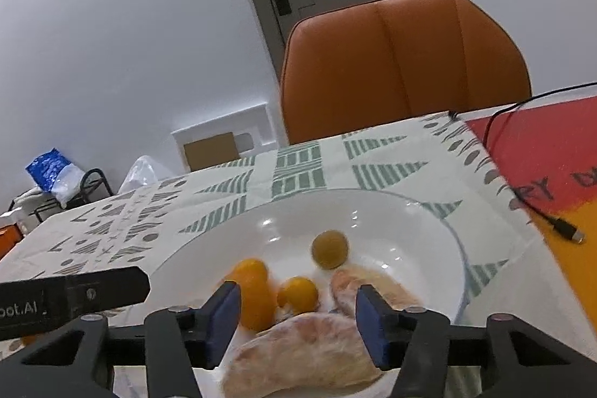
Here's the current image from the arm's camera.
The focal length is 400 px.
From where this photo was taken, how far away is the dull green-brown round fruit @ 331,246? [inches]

Along the camera's viewing axis, the dull green-brown round fruit @ 331,246 is 10.5in out.

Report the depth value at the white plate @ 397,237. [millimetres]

The white plate @ 397,237 is at a depth of 252mm.

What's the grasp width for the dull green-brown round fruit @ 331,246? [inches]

The dull green-brown round fruit @ 331,246 has a width of 1.0in.

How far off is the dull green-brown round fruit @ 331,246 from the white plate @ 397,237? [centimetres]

The white plate @ 397,237 and the dull green-brown round fruit @ 331,246 sit about 4.5cm from each other.

